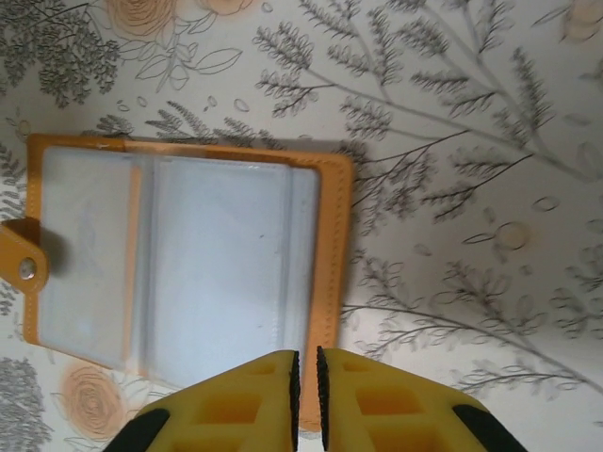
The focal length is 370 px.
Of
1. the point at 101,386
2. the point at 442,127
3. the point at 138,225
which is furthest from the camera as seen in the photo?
the point at 101,386

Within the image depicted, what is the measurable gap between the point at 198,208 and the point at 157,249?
27mm

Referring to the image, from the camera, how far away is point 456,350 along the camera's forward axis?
0.414ft

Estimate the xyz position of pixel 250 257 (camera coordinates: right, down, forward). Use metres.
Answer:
(-0.020, 0.012, 0.136)

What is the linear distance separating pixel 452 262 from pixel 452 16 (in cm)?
8.0

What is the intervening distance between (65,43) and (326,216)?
0.147m

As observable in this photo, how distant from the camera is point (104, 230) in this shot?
6.27 inches

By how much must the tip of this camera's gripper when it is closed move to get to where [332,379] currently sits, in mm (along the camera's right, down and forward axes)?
(4, -5, -20)

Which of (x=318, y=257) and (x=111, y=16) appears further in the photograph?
(x=111, y=16)

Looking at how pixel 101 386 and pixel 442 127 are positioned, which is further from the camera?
pixel 101 386

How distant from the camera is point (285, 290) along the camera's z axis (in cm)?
13.5

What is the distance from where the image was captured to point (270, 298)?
0.136 metres

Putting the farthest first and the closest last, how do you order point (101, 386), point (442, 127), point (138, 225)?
point (101, 386) > point (138, 225) > point (442, 127)

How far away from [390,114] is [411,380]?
88 millimetres

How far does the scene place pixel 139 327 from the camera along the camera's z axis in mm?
157

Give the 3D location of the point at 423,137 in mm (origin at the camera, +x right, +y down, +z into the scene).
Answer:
(40, -30, 124)

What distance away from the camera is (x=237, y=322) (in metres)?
0.141

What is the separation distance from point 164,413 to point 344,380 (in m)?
0.034

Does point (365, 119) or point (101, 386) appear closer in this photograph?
point (365, 119)

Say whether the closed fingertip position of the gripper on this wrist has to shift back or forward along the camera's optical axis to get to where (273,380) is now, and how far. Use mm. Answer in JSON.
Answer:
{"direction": "back", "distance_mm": 20}

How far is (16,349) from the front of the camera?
0.196 m

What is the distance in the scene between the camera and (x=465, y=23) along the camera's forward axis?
117mm

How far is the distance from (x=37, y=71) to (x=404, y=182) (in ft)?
0.587

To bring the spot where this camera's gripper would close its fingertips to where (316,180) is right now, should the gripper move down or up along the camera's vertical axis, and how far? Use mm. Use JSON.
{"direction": "up", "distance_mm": 51}

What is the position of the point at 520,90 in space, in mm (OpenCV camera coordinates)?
(67, -42, 114)

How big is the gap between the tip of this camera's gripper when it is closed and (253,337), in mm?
51

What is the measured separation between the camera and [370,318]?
0.441 ft
